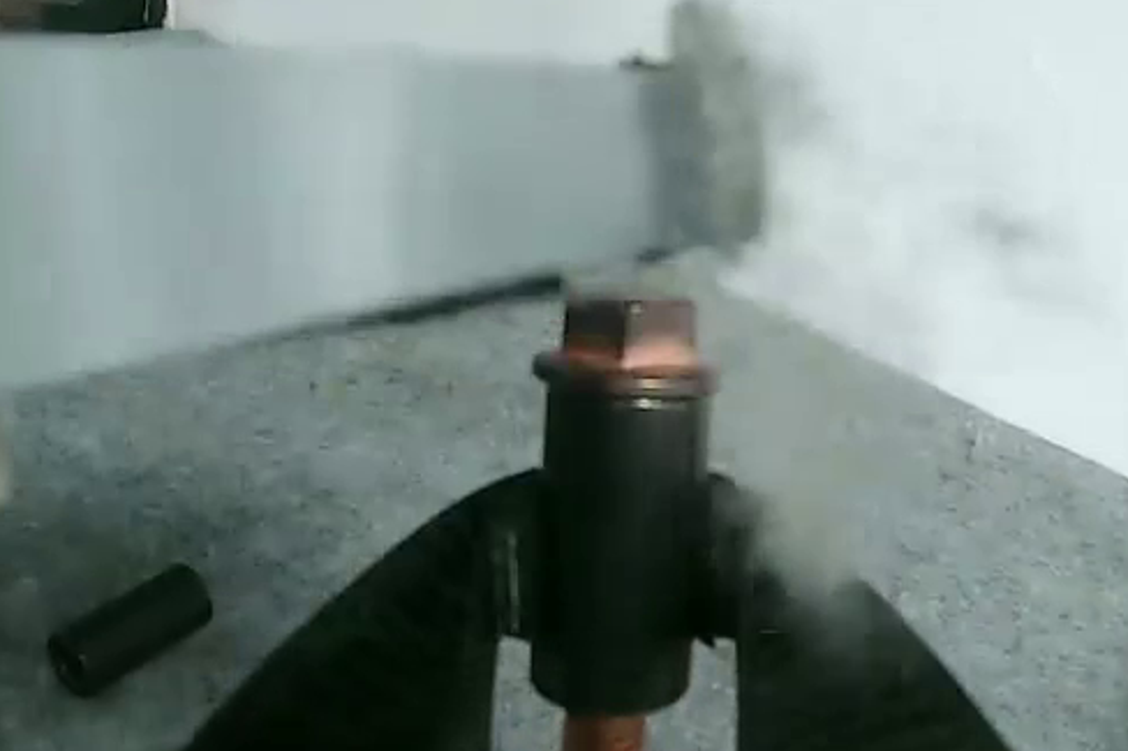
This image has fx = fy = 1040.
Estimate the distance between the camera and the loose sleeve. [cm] 25.3 centimetres
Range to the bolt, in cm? 10.5 centimetres
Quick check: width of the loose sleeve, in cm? 1.7 centimetres
